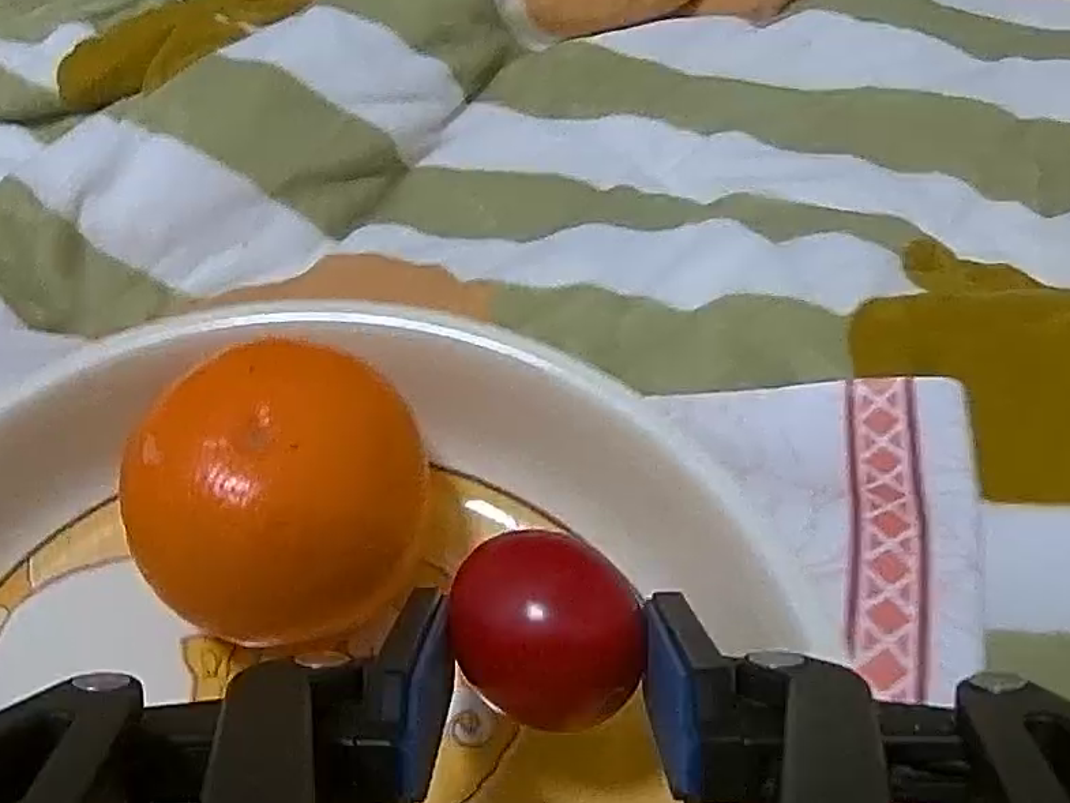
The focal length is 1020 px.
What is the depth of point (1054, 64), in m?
0.61
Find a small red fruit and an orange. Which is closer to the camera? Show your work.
Small red fruit: pixel (544, 620), depth ≈ 12.8 cm
Orange: pixel (271, 479), depth ≈ 16.5 cm
Compare the depths: 12.8 < 16.5
Answer: small red fruit
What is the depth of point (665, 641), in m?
0.12
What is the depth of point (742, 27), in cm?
65.9
